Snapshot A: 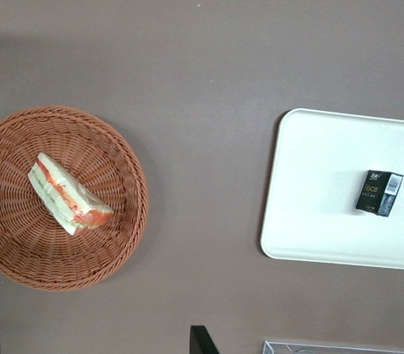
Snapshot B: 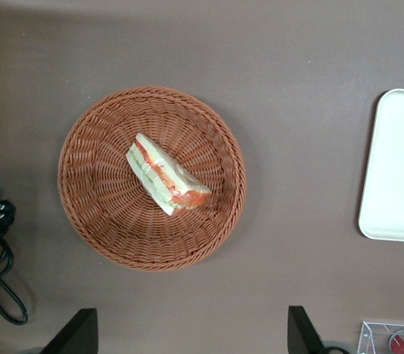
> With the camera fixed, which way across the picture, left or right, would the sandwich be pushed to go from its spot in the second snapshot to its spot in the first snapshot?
left
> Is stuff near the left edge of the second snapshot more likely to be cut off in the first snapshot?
yes
